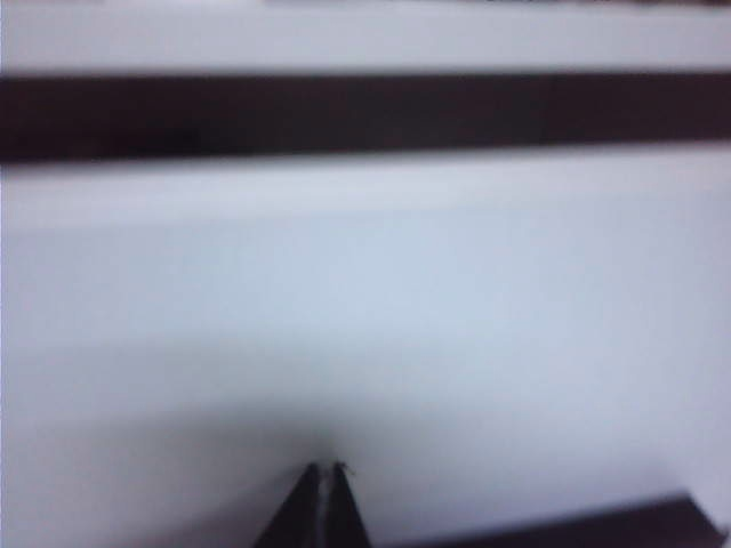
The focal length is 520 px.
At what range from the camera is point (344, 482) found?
88 mm

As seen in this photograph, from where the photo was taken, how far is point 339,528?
0.08m

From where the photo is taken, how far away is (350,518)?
0.08 m
